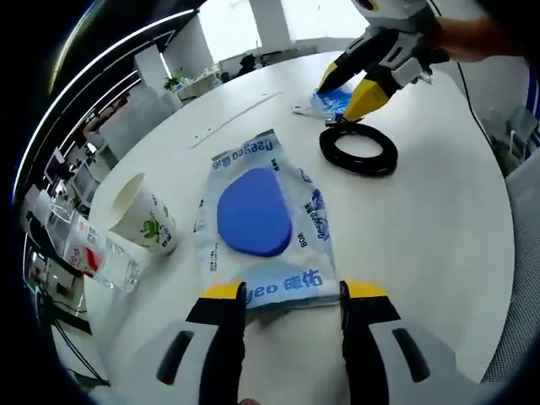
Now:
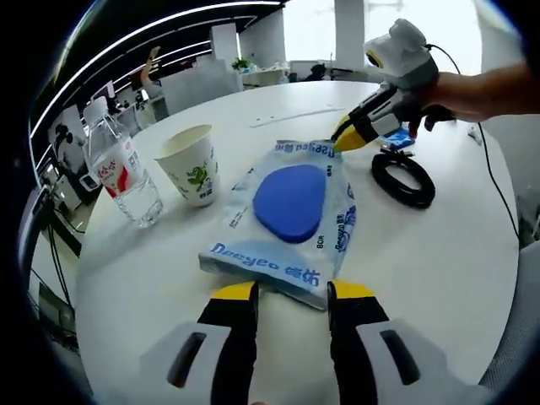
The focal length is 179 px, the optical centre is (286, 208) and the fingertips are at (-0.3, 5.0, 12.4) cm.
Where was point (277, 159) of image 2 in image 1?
[220, 179]
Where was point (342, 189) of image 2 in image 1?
[297, 177]
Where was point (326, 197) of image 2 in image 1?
[283, 193]
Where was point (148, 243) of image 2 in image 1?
[140, 305]
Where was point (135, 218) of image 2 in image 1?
[119, 286]
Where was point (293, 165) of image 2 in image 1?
[238, 177]
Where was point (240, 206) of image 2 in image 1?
[210, 244]
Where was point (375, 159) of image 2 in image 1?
[322, 136]
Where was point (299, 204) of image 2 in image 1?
[264, 213]
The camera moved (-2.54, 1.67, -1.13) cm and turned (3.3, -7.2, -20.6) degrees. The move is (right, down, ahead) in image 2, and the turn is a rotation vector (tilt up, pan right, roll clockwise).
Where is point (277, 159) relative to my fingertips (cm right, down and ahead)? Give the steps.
Same point in image 1: (220, 179)
Lens distortion: too large to triangulate
Depth ≈ 23.7 cm
Right of the camera ≈ -1.3 cm
Down from the camera ≈ -6.6 cm
From the fingertips = (right, down, depth) - fingertips = (-1.3, -6.6, 23.7) - (-0.3, 5.0, 12.4) = (-1.0, -11.6, 11.3) cm
Between the fingers? no
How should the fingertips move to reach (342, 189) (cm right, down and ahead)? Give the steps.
Same point in image 1: (297, 177)
Lens distortion: too large to triangulate
Depth ≈ 19.7 cm
Right of the camera ≈ 6.4 cm
Down from the camera ≈ -2.1 cm
From the fingertips = (right, down, depth) - fingertips = (6.4, -2.1, 19.7) - (-0.3, 5.0, 12.4) = (6.7, -7.1, 7.3) cm
Between the fingers? no
